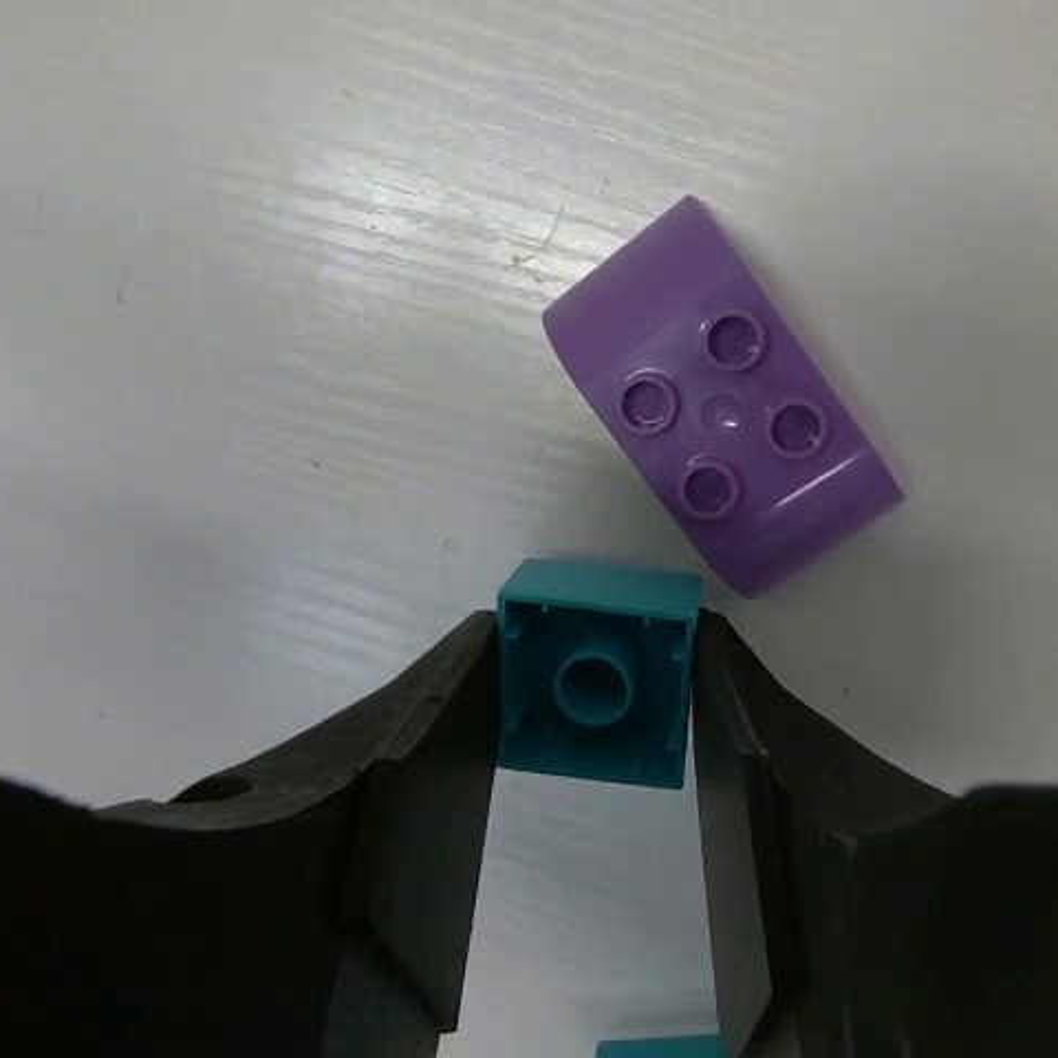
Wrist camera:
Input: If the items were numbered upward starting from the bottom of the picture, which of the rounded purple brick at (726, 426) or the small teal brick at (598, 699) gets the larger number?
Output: the rounded purple brick
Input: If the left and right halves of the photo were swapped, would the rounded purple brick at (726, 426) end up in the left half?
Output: yes
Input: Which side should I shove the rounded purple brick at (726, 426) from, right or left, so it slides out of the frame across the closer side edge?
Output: left
